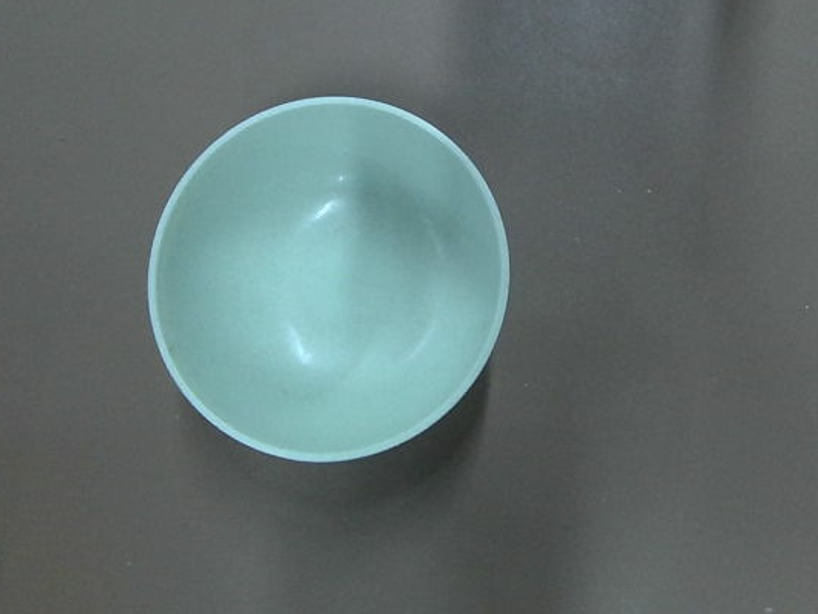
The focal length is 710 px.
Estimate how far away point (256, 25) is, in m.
0.337
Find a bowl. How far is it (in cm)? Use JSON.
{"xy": [329, 259], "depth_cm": 31.4}
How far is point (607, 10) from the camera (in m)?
0.327
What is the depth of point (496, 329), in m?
0.256
